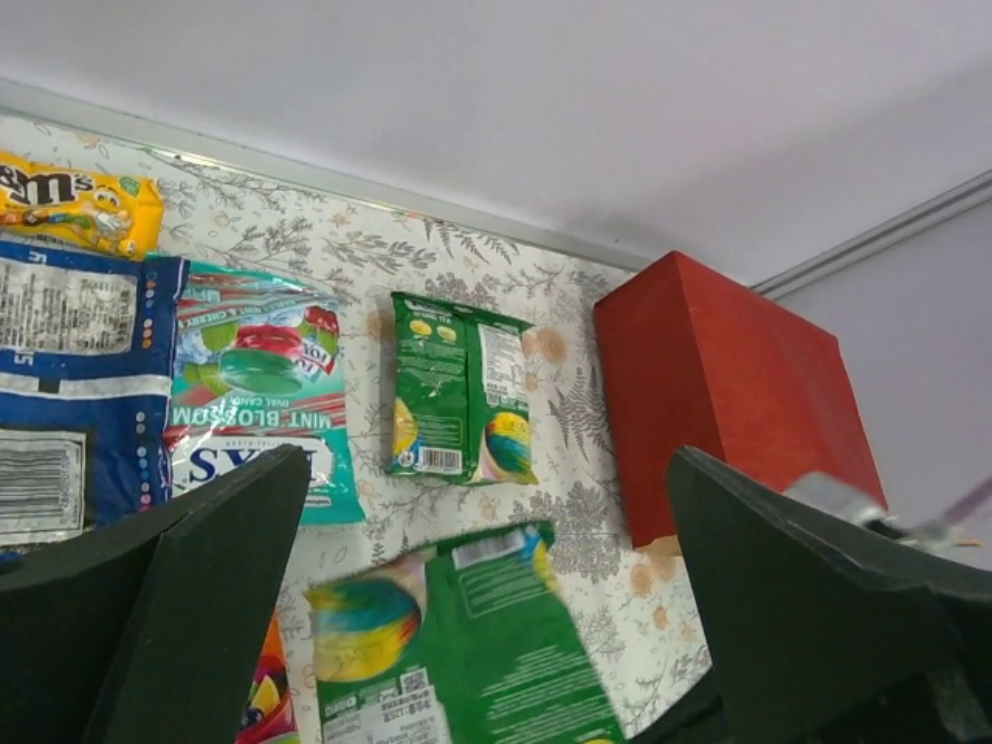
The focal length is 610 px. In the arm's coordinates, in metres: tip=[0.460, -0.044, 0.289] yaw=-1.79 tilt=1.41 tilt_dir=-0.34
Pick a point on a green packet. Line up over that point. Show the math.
Green packet: pixel (445, 644)
Going straight down, the gripper lands at: (199, 592)
Gap right in the image ~ 0.078 m
Gap up in the image ~ -0.031 m
Image right, in the arm's axes = (cos(yaw), sin(yaw)) = (cos(-1.79), sin(-1.79)) = (-0.217, -0.976)
Image up, in the arm's axes = (-sin(yaw), cos(yaw)) = (0.976, -0.217)
Move = gap right * image right + gap up * image up = 0.078 * (-0.217, -0.976) + (-0.031) * (0.976, -0.217) = (-0.047, -0.069) m
New position = tip + move = (0.460, -0.044) + (-0.047, -0.069) = (0.413, -0.113) m
Length of the move = sqrt((-0.047)**2 + (-0.069)**2) = 0.083 m
Lined up already (within 0.02 m)? 0.083 >= 0.02, so no
